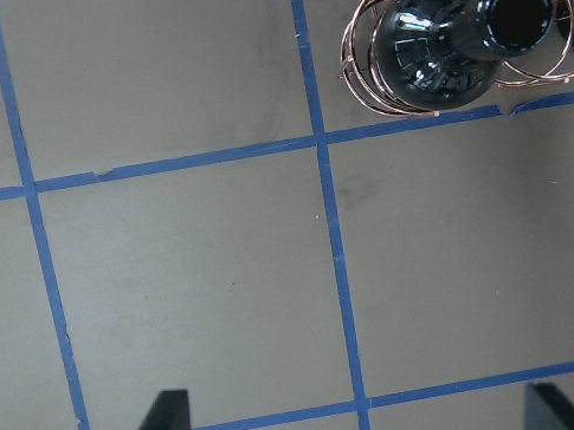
Taking depth into account, the spot at pixel (227, 233) and the spot at pixel (32, 165) are 7 inches apart.
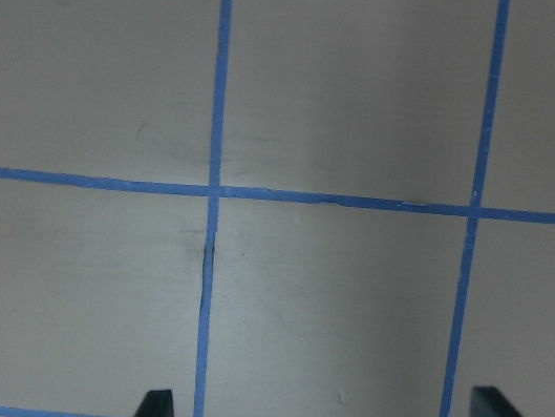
Taking depth into account, the spot at pixel (114, 136) and the spot at pixel (92, 340) are 8 inches apart.
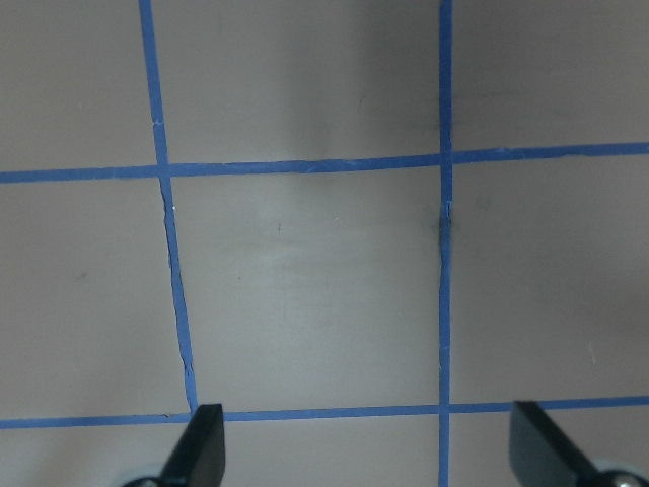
Taking depth into account, the spot at pixel (284, 60) and the spot at pixel (173, 84) are 4 inches apart.
